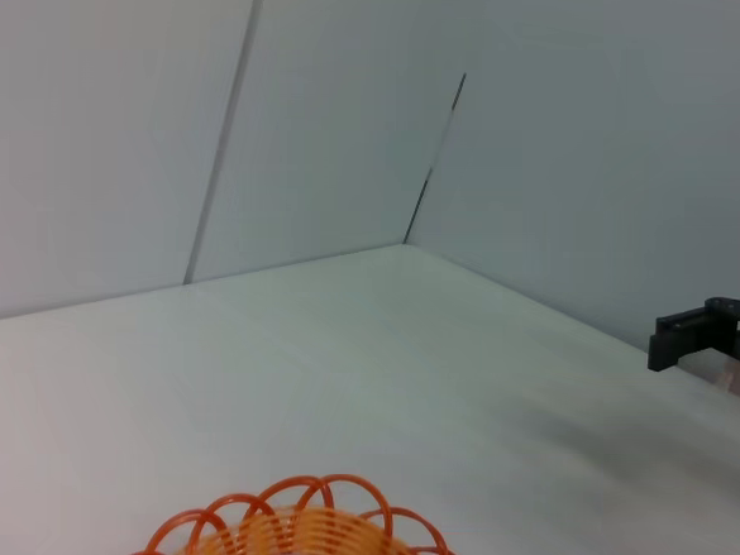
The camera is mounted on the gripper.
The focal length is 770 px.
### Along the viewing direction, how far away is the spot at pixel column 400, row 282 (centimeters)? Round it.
Roughly 80 cm from the viewpoint.

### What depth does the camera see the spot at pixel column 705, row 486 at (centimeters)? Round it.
57 cm from the camera.

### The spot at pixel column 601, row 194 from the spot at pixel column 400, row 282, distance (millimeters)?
Close to 235 mm.

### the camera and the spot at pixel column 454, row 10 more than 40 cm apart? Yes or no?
Yes

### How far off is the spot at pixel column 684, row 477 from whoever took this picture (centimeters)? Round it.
Its depth is about 58 cm.

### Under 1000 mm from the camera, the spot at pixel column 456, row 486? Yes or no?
Yes

